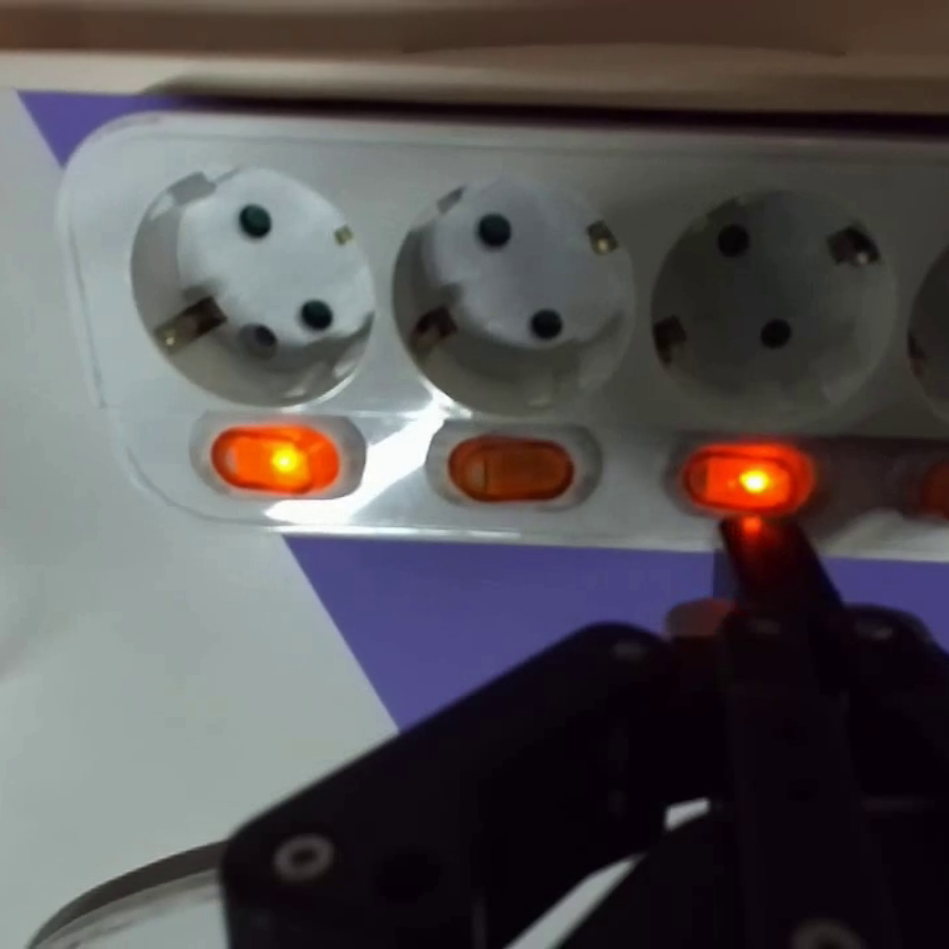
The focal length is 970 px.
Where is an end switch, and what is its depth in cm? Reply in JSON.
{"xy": [277, 459], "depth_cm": 17.0}
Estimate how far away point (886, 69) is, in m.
0.163
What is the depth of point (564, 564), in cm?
22.2
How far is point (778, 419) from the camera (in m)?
0.168
